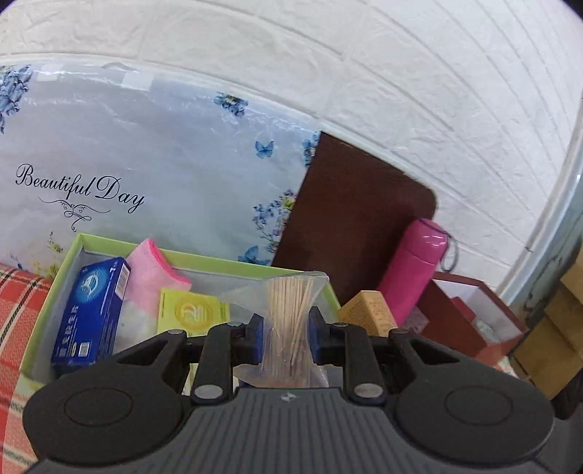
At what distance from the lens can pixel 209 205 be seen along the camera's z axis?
0.262 m

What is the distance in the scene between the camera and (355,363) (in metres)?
0.071

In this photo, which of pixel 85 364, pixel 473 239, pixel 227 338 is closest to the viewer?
pixel 227 338

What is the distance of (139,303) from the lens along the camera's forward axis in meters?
0.211

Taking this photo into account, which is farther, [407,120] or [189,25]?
[407,120]

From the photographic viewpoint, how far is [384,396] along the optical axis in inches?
2.24

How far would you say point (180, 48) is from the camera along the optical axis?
19.0 cm

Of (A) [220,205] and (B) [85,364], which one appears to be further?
(A) [220,205]

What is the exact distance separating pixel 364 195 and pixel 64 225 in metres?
0.348

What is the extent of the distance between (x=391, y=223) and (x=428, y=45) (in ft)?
0.800

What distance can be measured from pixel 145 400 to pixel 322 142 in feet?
0.849

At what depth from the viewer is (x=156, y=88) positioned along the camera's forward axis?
189 mm

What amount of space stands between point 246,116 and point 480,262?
55.8cm

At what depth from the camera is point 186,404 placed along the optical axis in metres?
0.056

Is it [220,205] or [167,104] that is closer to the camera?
[167,104]

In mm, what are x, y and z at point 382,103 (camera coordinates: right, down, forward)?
(109, -165, 266)

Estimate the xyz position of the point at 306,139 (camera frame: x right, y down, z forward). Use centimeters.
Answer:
(1.9, -10.5, 25.0)

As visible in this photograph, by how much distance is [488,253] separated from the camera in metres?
0.484

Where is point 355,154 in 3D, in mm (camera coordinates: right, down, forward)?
(74, -99, 273)

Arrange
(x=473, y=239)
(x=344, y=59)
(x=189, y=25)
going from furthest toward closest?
(x=473, y=239) → (x=344, y=59) → (x=189, y=25)

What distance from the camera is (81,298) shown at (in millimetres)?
181

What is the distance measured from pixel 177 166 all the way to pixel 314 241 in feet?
0.573

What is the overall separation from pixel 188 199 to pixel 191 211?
1.3cm
